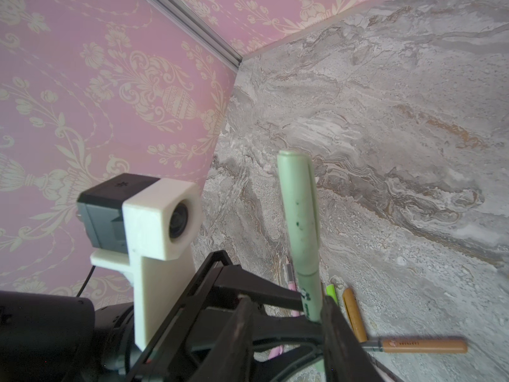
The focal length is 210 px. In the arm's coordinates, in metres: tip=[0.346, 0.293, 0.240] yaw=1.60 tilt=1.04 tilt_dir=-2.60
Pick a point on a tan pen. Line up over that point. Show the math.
Tan pen: pixel (386, 345)
Going straight down, the gripper lands at: (315, 305)
Error right in the image ≈ -0.028 m, after correcting for the viewing angle (in raw pixels, the point is right of the landing spot)
Error up in the image ≈ -0.053 m
Image right, in the arm's axes = (cos(yaw), sin(yaw)) = (cos(1.60), sin(1.60)) = (-0.029, 1.000)
Image up, in the arm's axes = (-sin(yaw), cos(yaw)) = (-1.000, -0.029)
Move = error right × image right + error up × image up = -0.028 × (-0.029, 1.000) + (-0.053) × (-1.000, -0.029) = (0.054, -0.026) m
New position = tip + move = (0.346, 0.293) + (0.054, -0.026) = (0.400, 0.267) m
Distance to move = √(0.054² + (-0.026)²) = 0.060 m
Lined up before moving (within 0.02 m)? 0.060 ≥ 0.02, so no
